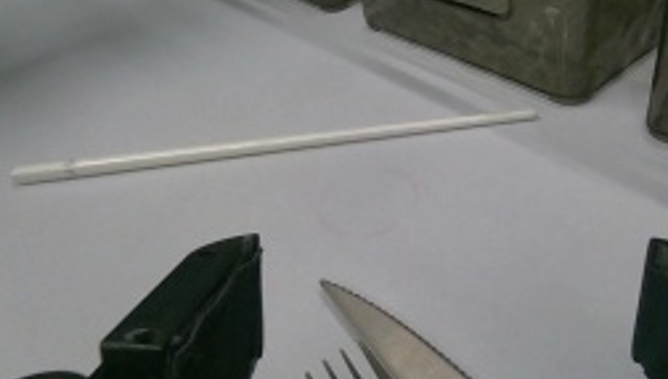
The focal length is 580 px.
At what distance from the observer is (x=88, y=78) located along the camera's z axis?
37.2 centimetres

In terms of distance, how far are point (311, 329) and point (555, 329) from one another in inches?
2.99

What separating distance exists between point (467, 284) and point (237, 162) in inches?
5.06

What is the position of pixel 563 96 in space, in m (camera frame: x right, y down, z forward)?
(0.098, -0.040, 0.241)

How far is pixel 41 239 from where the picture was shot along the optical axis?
0.258 metres

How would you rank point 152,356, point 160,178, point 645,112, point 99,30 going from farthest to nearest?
point 99,30 > point 160,178 > point 645,112 > point 152,356

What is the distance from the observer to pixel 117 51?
1.289ft

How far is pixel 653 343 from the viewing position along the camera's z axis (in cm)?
9.0

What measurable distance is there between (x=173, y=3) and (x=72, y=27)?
7.5 centimetres

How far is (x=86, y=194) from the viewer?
0.908ft

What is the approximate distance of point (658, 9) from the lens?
0.799 feet

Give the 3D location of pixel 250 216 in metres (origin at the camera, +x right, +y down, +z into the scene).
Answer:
(-0.033, 0.011, 0.236)

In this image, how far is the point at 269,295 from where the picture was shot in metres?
0.201

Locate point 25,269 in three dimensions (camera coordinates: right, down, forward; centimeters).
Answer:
(-12.5, 3.3, 24.5)

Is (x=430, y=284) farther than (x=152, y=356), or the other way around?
(x=430, y=284)

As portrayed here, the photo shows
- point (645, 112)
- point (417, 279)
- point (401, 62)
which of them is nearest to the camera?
point (417, 279)

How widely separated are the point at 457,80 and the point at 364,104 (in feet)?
0.151

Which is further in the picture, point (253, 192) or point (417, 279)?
point (253, 192)

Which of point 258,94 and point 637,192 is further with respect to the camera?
point 258,94

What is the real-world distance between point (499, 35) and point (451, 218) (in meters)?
0.096

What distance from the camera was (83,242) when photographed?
24.9 centimetres

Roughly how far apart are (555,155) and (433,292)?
81mm

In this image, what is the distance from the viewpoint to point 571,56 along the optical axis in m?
0.230
